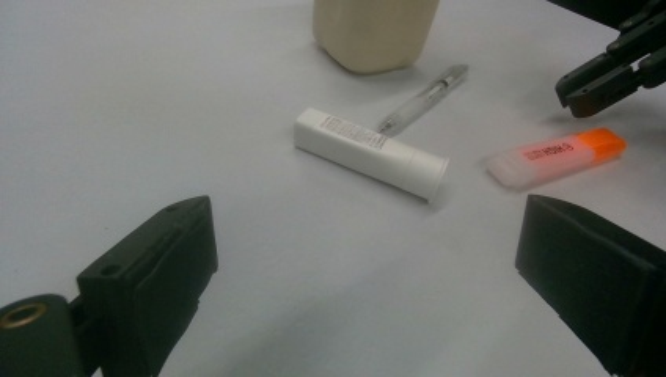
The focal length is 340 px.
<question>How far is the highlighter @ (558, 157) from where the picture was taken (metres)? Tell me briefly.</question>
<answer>I'd say 0.221 m.</answer>
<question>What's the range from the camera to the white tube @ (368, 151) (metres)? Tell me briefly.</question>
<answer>0.187 m.</answer>
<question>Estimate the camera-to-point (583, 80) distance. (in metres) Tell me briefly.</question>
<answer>Approximately 0.254 m.</answer>
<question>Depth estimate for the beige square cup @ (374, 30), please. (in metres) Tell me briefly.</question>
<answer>It's roughly 0.250 m from the lens.</answer>
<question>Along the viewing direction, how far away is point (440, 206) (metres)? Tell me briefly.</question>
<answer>Point (440, 206) sits about 0.194 m away.</answer>
